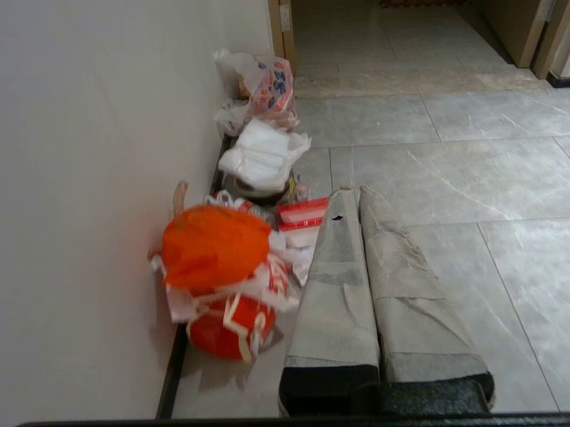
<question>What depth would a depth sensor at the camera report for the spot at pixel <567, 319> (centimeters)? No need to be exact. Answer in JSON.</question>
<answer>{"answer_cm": 82}</answer>
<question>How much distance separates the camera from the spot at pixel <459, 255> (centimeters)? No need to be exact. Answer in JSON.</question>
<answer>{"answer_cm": 98}</answer>
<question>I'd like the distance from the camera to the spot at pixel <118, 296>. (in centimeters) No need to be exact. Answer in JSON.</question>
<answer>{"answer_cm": 66}</answer>
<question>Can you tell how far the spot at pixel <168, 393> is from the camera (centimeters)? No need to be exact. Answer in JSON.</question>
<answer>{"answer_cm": 79}</answer>
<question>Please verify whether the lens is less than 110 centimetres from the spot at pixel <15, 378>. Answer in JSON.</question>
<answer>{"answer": true}</answer>
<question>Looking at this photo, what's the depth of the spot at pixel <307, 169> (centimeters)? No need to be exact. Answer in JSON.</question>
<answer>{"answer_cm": 131}</answer>
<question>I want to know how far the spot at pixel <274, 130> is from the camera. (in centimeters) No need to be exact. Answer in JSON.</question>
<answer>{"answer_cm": 123}</answer>
